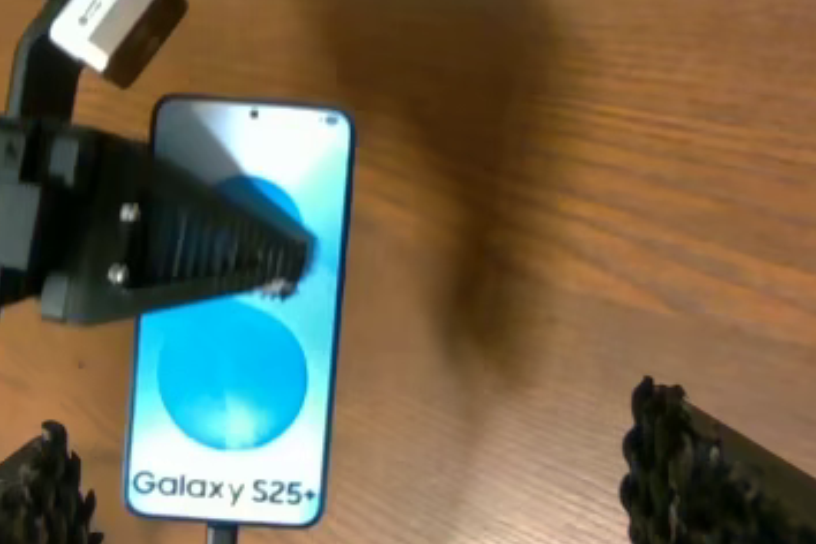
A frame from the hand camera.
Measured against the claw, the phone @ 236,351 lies left.
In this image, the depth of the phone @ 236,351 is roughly 0.276 meters.
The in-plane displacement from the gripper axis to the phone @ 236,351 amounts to 0.035 meters left and 0.091 meters down.
